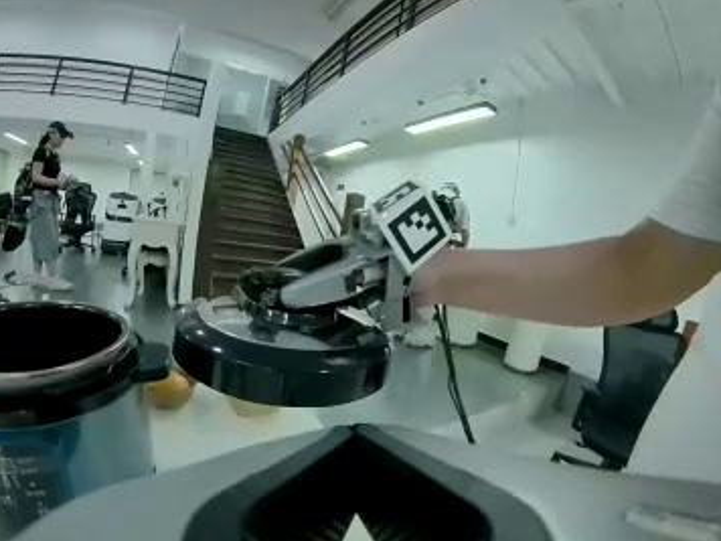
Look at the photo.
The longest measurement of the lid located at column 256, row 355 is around 201 mm.
